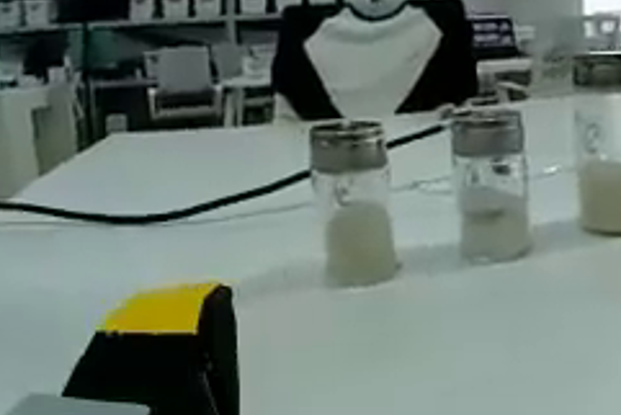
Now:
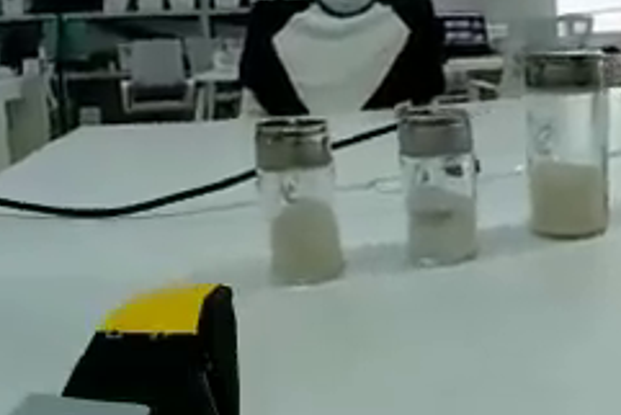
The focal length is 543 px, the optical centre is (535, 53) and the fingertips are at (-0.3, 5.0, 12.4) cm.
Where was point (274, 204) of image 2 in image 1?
[328, 207]
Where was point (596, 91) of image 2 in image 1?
out of view
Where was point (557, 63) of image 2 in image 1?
[604, 62]
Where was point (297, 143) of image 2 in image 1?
[353, 146]
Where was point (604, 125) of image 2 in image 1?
out of view
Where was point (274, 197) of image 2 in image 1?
[328, 199]
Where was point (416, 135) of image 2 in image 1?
[468, 136]
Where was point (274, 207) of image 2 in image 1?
[328, 210]
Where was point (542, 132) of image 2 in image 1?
[589, 131]
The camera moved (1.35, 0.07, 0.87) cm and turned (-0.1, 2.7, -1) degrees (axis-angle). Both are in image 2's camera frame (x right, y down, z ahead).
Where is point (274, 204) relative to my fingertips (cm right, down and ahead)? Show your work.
In image 1: (328, 207)
Lens distortion: too large to triangulate
Depth ≈ 26.2 cm
Right of the camera ≈ -14.1 cm
Down from the camera ≈ 8.2 cm
Offset = (right, down, depth) - fingertips = (-14.1, 8.2, 26.2) - (-0.3, 5.0, 12.4) = (-13.8, 3.2, 13.8) cm
If I closed now, would that point be between the fingertips? no
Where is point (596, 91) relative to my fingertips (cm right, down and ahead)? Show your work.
In image 1: out of view, so can't triangulate
Depth ≈ 34.5 cm
Right of the camera = (x - centre x) * depth / focal length = (596 - 535) * 34.5 / 543 = 3.9 cm
Down from the camera = (y - centre y) * depth / focal length = (91 - 53) * 34.5 / 543 = 2.4 cm
Offset = (right, down, depth) - fingertips = (3.9, 2.4, 34.5) - (-0.3, 5.0, 12.4) = (4.2, -2.6, 22.1) cm
If I closed now, would that point be between the fingertips? no
